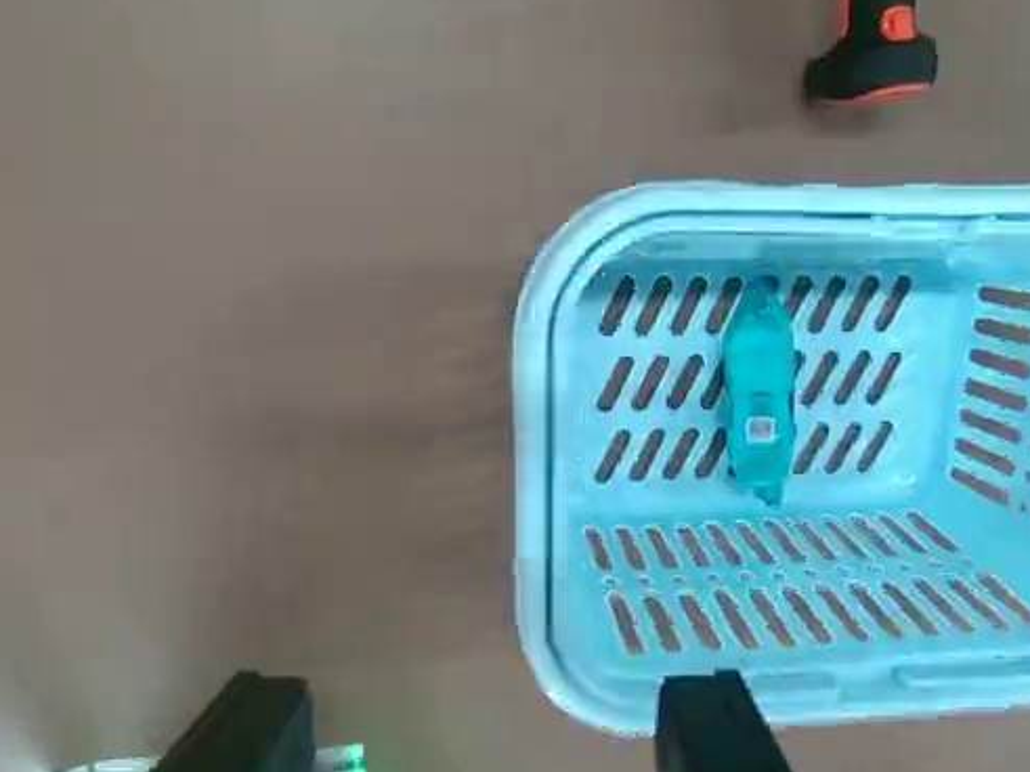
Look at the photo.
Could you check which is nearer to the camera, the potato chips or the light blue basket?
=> light blue basket
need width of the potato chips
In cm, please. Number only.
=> 4.0
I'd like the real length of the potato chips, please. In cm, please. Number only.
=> 13.2
